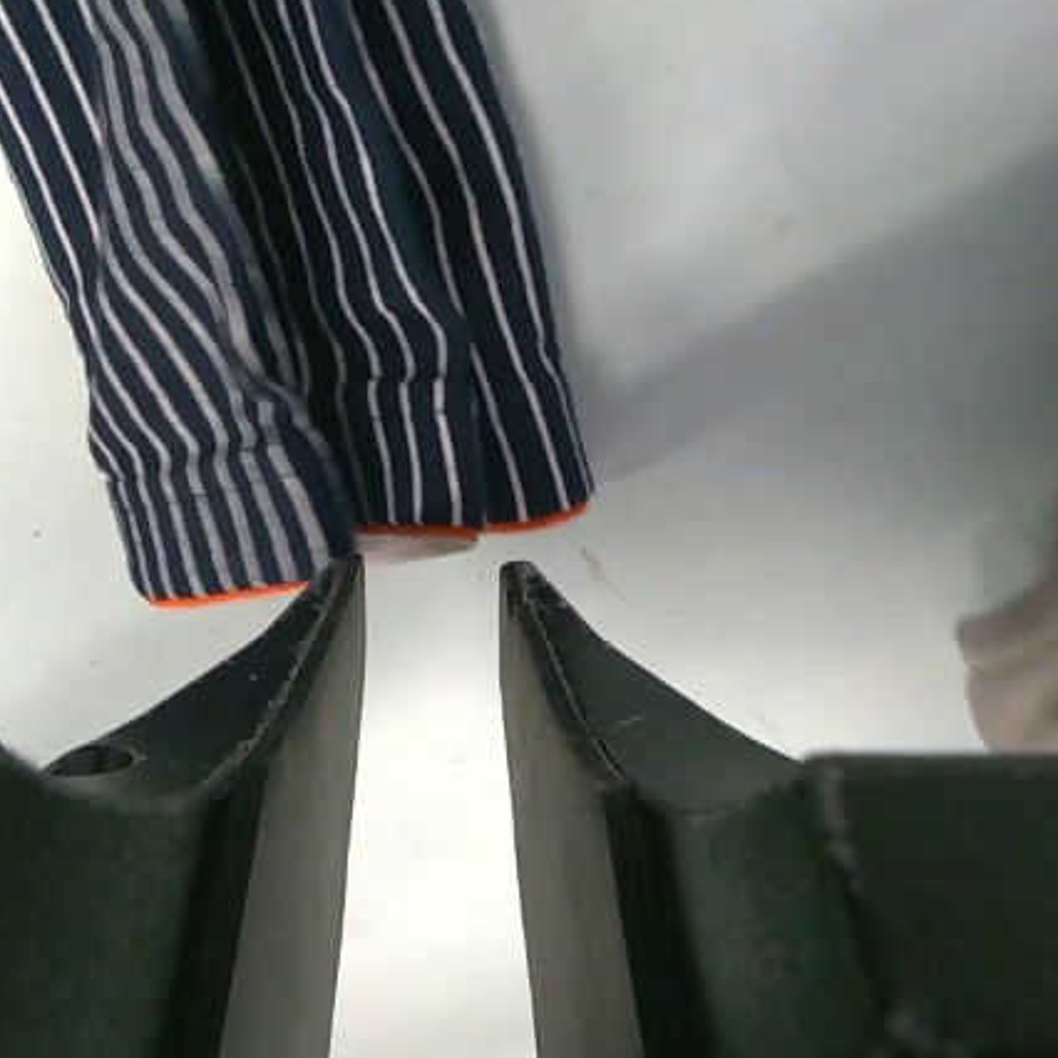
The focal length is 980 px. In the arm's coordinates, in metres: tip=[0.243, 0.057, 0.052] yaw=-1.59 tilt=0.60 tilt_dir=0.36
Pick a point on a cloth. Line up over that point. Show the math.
Cloth: pixel (232, 63)
Where the gripper would land: (458, 532)
Error right in the image ≈ -0.042 m
Error up in the image ≈ 0.076 m
Image right, in the arm's axes = (cos(yaw), sin(yaw)) = (cos(-1.59), sin(-1.59)) = (-0.019, -1.000)
Image up, in the arm's axes = (-sin(yaw), cos(yaw)) = (1.000, -0.019)
Move = error right * image right + error up * image up = -0.042 * (-0.019, -1.000) + 0.076 * (1.000, -0.019) = (0.077, 0.041) m
Target = tip + move = (0.243, 0.057) + (0.077, 0.041) = (0.320, 0.098) m
Distance to move = sqrt(0.077^2 + 0.041^2) = 0.087 m
Lined up already (within 0.02 m)? 0.087 >= 0.02, so no
